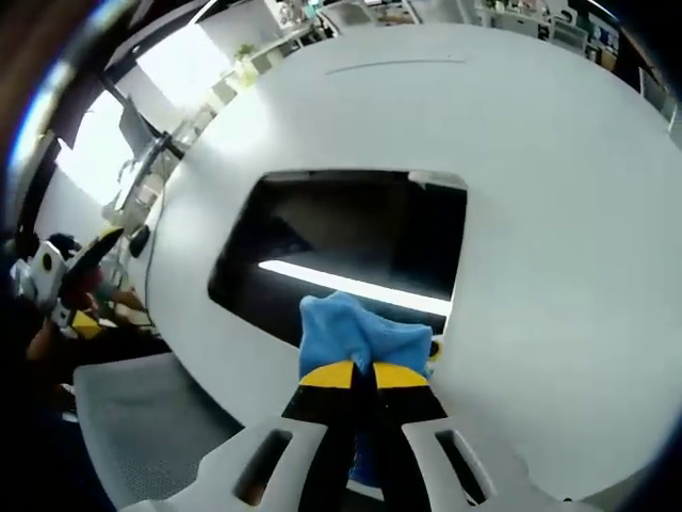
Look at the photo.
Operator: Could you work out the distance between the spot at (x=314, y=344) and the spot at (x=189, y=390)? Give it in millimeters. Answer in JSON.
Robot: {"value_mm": 203}
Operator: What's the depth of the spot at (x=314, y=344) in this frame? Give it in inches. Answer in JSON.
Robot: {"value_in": 4.7}
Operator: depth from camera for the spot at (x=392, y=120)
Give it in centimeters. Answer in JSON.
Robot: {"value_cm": 22.0}
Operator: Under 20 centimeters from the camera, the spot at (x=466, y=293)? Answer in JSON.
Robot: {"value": true}
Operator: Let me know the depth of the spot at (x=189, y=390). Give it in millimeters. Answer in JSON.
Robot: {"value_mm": 174}
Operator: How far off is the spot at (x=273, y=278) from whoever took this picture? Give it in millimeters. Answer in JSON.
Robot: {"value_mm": 180}
